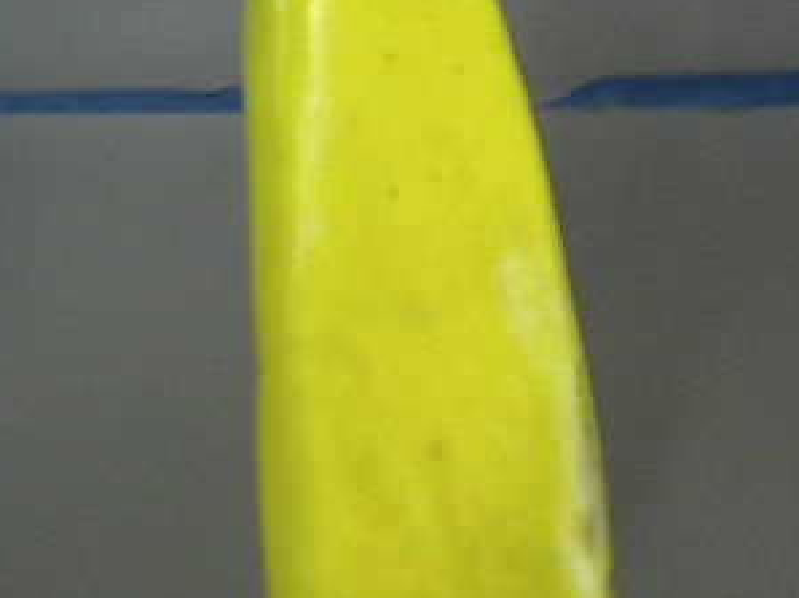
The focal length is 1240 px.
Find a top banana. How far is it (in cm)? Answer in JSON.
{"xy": [430, 441], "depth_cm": 12.5}
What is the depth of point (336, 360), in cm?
12.8
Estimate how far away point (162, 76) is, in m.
0.48
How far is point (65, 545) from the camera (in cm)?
45.9
